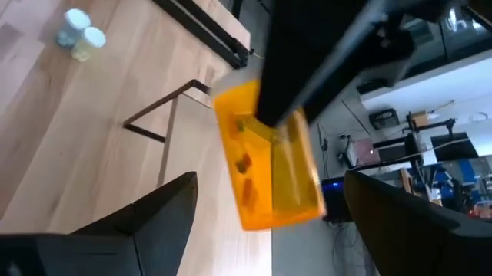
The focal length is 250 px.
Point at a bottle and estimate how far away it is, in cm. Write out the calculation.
Location: (269, 165)
Edges: (252, 80), (286, 225)
Apparent span = sqrt((286 - 252)**2 + (225 - 80)**2) = 149 px
Physical span ~ 6.8 cm
Distance from the camera = focal length * physical span / apparent span = 250 * 6.8 / 149 = 11.4 cm
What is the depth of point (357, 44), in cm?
12.6
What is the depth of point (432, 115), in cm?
309.2
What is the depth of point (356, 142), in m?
3.683
